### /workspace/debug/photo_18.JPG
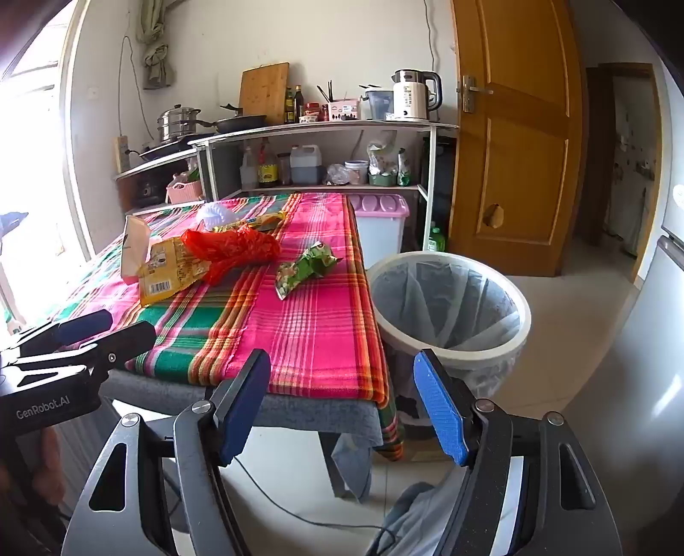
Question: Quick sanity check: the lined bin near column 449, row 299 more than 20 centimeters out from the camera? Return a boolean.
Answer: True

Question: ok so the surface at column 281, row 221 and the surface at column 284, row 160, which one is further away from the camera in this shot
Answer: surface at column 284, row 160

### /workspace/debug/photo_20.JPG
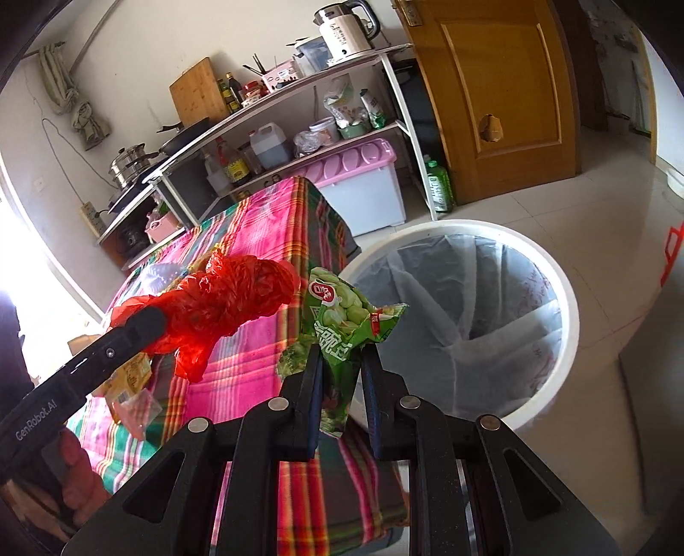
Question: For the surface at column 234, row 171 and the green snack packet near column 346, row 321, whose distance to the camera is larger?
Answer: surface at column 234, row 171

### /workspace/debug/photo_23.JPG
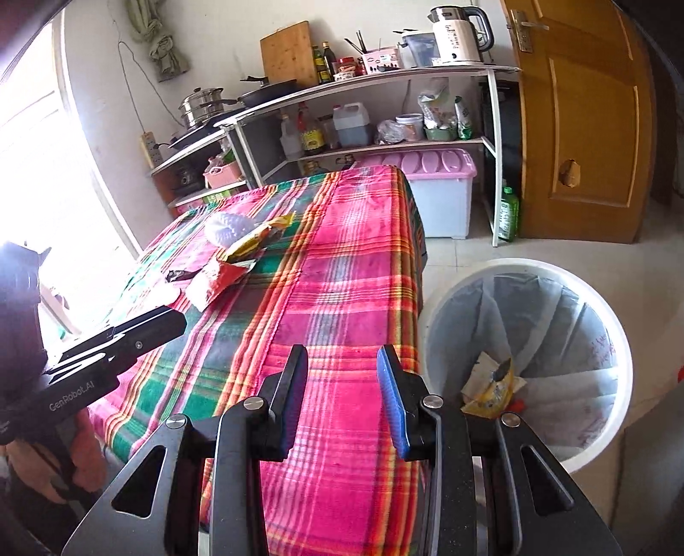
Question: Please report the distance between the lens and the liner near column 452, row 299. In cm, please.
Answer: 26.6

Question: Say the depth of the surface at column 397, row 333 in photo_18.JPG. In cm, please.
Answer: 27.0

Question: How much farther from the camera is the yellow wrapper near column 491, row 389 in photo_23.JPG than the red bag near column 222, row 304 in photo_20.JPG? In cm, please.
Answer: 8.8

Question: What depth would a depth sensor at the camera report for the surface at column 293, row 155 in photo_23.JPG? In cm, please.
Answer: 121.2

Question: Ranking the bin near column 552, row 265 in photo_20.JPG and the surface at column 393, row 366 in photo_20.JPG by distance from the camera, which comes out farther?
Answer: surface at column 393, row 366 in photo_20.JPG

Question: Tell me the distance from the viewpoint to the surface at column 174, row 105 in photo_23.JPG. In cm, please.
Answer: 113.5

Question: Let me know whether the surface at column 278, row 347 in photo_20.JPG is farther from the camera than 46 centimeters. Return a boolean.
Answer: False

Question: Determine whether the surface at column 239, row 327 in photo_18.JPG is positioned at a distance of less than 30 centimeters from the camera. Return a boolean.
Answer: True

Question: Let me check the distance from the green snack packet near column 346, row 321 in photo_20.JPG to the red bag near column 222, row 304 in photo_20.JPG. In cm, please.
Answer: 7.3

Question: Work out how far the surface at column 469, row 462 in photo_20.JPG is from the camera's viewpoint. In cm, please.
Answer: 6.1

